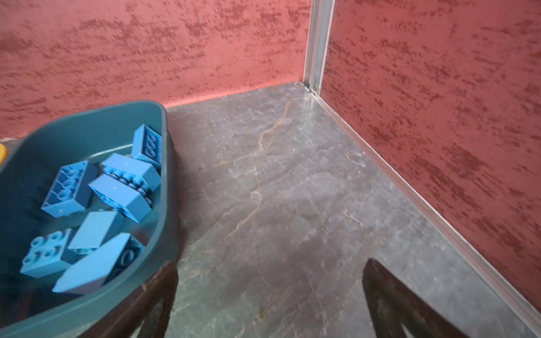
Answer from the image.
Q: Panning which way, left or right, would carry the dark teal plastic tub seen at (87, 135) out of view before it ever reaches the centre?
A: right
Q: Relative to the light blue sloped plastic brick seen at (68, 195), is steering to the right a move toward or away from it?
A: away from
